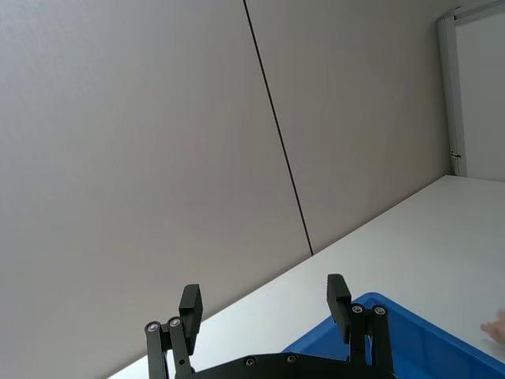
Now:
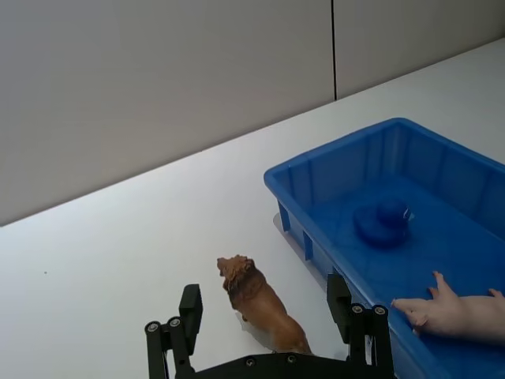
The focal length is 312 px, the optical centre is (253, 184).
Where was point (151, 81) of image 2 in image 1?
[135, 274]
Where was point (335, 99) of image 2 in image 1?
[311, 253]
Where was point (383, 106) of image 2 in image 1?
[357, 258]
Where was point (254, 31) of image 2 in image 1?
[227, 213]
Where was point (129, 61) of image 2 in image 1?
[114, 261]
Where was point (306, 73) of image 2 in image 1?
[280, 237]
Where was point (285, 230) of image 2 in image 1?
out of view
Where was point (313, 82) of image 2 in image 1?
[288, 243]
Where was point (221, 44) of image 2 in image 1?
[199, 229]
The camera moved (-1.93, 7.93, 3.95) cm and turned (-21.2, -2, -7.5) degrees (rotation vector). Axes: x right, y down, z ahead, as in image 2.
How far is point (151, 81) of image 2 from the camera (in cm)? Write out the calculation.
In image 1: (135, 274)
Lens distortion: small
Without the rotation = (135, 274) rotated by (21.2, 2, 7.5) degrees = (147, 141)
Disparity in y = 141 − 81 = 60 px
Pixels from centre = 141 − 184 = -43 px
Depth = (focal length × move down − pixels from centre × move ahead) ÷ disparity = (312 × 7.93 − (-43) × 3.95) ÷ 60 = (2474.16 − (-169.85)) ÷ 60 = 2644.01 ÷ 60 = 44.1 cm
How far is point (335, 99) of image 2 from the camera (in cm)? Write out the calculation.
In image 1: (311, 253)
Lens distortion: small
Without the rotation = (311, 253) rotated by (21.2, 2, 7.5) degrees = (320, 144)
Disparity in y = 144 − 99 = 45 px
Pixels from centre = 144 − 184 = -40 px
Depth = (focal length × move down − pixels from centre × move ahead) ÷ disparity = (312 × 7.93 − (-40) × 3.95) ÷ 45 = (2474.16 − (-158)) ÷ 45 = 2632.16 ÷ 45 = 58.5 cm
